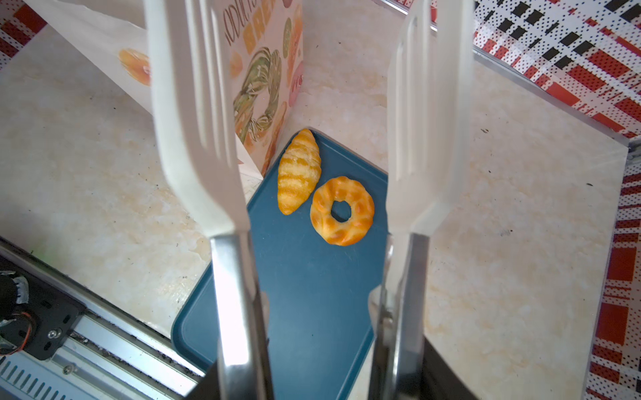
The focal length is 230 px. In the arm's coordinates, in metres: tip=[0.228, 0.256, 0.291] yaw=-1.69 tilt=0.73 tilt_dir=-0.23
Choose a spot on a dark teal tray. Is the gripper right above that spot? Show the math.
Dark teal tray: pixel (319, 278)
Spot straight below the gripper: (306, 276)
Error right in the picture ≈ 0.020 m
Error up in the picture ≈ -0.003 m
Picture right, in the arm's axes = (cos(yaw), sin(yaw)) = (cos(-1.69), sin(-1.69)) = (-0.119, -0.993)
Picture up, in the arm's axes = (-sin(yaw), cos(yaw)) = (0.993, -0.119)
Move = error right · picture right + error up · picture up = 0.020 · (-0.119, -0.993) + (-0.003) · (0.993, -0.119) = (-0.005, -0.020) m
Target = tip + move = (0.228, 0.256) + (-0.005, -0.020) = (0.223, 0.236) m
Length of the move = √((-0.005)² + (-0.020)²) = 0.021 m
Lined up (within 0.02 m)? 0.021 ≥ 0.02, so no
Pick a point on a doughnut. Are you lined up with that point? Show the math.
Doughnut: pixel (341, 189)
Spot straight below the gripper: (306, 276)
Error right in the picture ≈ 0.054 m
Error up in the picture ≈ 0.126 m
Picture right, in the arm's axes = (cos(yaw), sin(yaw)) = (cos(-1.69), sin(-1.69)) = (-0.119, -0.993)
Picture up, in the arm's axes = (-sin(yaw), cos(yaw)) = (0.993, -0.119)
Move = error right · picture right + error up · picture up = 0.054 · (-0.119, -0.993) + 0.126 · (0.993, -0.119) = (0.119, -0.069) m
Target = tip + move = (0.228, 0.256) + (0.119, -0.069) = (0.347, 0.187) m
Length of the move = √(0.119² + (-0.069)²) = 0.138 m
Lined up (within 0.02 m)? 0.138 ≥ 0.02, so no
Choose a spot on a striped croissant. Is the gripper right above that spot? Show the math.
Striped croissant: pixel (299, 167)
Spot straight below the gripper: (306, 276)
Error right in the picture ≈ -0.014 m
Error up in the picture ≈ 0.152 m
Picture right, in the arm's axes = (cos(yaw), sin(yaw)) = (cos(-1.69), sin(-1.69)) = (-0.119, -0.993)
Picture up, in the arm's axes = (-sin(yaw), cos(yaw)) = (0.993, -0.119)
Move = error right · picture right + error up · picture up = -0.014 · (-0.119, -0.993) + 0.152 · (0.993, -0.119) = (0.153, -0.004) m
Target = tip + move = (0.228, 0.256) + (0.153, -0.004) = (0.381, 0.252) m
Length of the move = √(0.153² + (-0.004)²) = 0.153 m
Lined up (within 0.02 m)? 0.153 ≥ 0.02, so no
